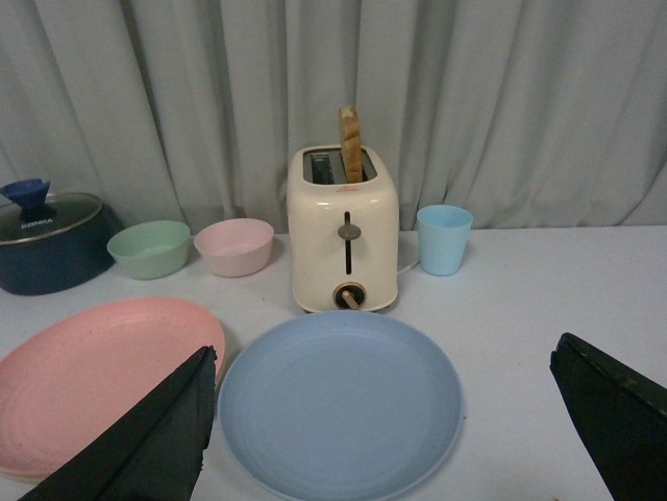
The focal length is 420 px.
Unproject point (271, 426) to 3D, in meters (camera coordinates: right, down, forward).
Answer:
(-0.057, 0.157, 0.380)

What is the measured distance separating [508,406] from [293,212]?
0.295 m

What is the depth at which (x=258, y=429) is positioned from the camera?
14.83 inches

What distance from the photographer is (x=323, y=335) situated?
18.80 inches

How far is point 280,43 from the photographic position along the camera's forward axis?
0.542 metres

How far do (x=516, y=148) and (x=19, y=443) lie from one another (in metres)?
0.691

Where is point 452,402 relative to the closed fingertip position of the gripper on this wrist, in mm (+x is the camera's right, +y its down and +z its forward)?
(101, 112, 280)

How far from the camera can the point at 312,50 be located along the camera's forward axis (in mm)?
545

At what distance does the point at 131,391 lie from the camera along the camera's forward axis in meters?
0.419

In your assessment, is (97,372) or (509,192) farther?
(509,192)

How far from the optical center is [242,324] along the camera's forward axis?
517 mm

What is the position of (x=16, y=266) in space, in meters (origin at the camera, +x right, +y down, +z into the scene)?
(-0.426, 0.015, 0.551)

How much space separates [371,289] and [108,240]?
1.375ft

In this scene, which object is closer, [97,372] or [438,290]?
[97,372]

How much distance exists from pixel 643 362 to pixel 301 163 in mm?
457

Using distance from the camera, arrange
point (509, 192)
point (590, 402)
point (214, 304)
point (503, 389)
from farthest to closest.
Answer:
point (509, 192) > point (214, 304) > point (503, 389) > point (590, 402)

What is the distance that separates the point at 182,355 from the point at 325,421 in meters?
0.183

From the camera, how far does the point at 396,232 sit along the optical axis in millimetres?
480

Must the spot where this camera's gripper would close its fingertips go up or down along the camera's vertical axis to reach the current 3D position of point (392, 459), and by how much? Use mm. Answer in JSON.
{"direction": "down", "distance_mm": 150}

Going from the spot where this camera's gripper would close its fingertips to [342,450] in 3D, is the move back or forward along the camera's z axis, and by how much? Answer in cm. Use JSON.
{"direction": "forward", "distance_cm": 25.8}

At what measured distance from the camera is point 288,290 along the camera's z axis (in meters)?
0.574

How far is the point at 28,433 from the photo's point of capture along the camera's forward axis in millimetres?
376

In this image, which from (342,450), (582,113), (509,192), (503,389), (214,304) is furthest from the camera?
(509,192)

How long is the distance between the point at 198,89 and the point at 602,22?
0.532m

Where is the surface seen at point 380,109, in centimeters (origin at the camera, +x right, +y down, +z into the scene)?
(6.5, -20.2, 57.3)

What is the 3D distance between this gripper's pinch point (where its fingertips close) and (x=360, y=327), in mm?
385

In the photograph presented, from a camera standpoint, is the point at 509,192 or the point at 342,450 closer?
the point at 342,450
